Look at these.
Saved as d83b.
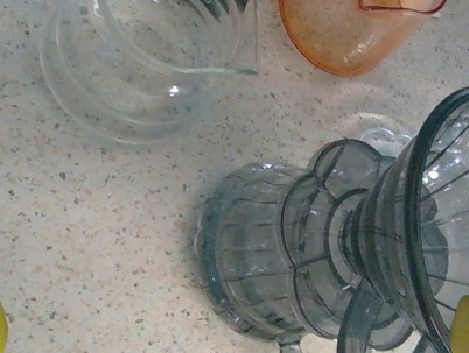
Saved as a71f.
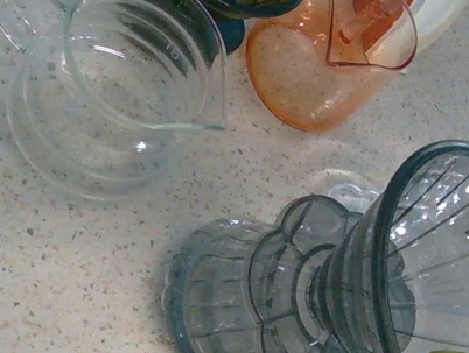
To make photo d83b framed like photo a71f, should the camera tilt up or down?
Up
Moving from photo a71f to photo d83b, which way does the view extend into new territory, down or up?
Down
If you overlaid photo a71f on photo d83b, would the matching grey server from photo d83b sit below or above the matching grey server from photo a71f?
Above
